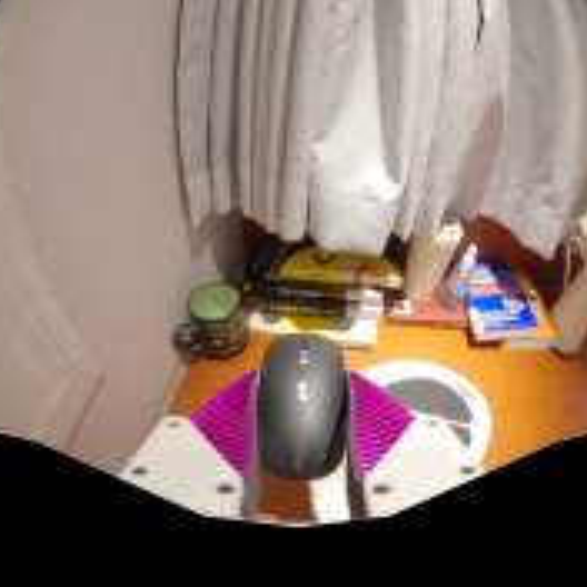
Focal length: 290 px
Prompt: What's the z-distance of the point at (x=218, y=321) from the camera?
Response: 40.0cm

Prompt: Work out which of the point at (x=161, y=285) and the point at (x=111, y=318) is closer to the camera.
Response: The point at (x=111, y=318)

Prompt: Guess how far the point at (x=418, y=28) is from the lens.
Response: 18.4cm

